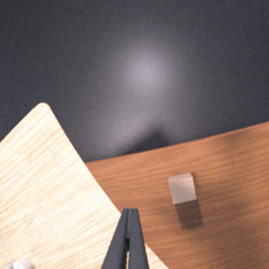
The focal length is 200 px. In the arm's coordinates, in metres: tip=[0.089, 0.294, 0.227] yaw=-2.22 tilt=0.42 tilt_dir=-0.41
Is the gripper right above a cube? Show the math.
Cube: pixel (182, 188)
Spot straight below the gripper: (148, 178)
Error right in the image ≈ 0.041 m
Error up in the image ≈ -0.006 m
Image right, in the arm's axes = (cos(yaw), sin(yaw)) = (cos(-2.22), sin(-2.22)) = (-0.605, -0.797)
Image up, in the arm's axes = (-sin(yaw), cos(yaw)) = (0.797, -0.605)
Move = error right × image right + error up × image up = 0.041 × (-0.605, -0.797) + (-0.006) × (0.797, -0.605) = (-0.030, -0.029) m
Goal = tip + move = (0.089, 0.294) + (-0.030, -0.029) = (0.059, 0.265) m
Length of the move = √((-0.030)² + (-0.029)²) = 0.042 m
Lined up (within 0.02 m)? 0.042 ≥ 0.02, so no
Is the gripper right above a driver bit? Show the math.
Driver bit: pixel (11, 266)
Spot straight below the gripper: (148, 178)
Error right in the image ≈ -0.267 m
Error up in the image ≈ -0.209 m
Image right, in the arm's axes = (cos(yaw), sin(yaw)) = (cos(-2.22), sin(-2.22)) = (-0.605, -0.797)
Image up, in the arm's axes = (-sin(yaw), cos(yaw)) = (0.797, -0.605)
Move = error right × image right + error up × image up = -0.267 × (-0.605, -0.797) + (-0.209) × (0.797, -0.605) = (-0.005, 0.339) m
Goal = tip + move = (0.089, 0.294) + (-0.005, 0.339) = (0.084, 0.633) m
Length of the move = √((-0.005)² + 0.339²) = 0.339 m
Lined up (within 0.02 m)? 0.339 ≥ 0.02, so no
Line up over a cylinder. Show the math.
Cylinder: pixel (23, 266)
Spot straight below the gripper: (148, 178)
Error right in the image ≈ -0.215 m
Error up in the image ≈ -0.180 m
Image right, in the arm's axes = (cos(yaw), sin(yaw)) = (cos(-2.22), sin(-2.22)) = (-0.605, -0.797)
Image up, in the arm's axes = (-sin(yaw), cos(yaw)) = (0.797, -0.605)
Move = error right × image right + error up × image up = -0.215 × (-0.605, -0.797) + (-0.180) × (0.797, -0.605) = (-0.013, 0.280) m
Goal = tip + move = (0.089, 0.294) + (-0.013, 0.280) = (0.076, 0.574) m
Length of the move = √((-0.013)² + 0.280²) = 0.280 m
Lined up before the move (within 0.02 m)? 0.280 ≥ 0.02, so no
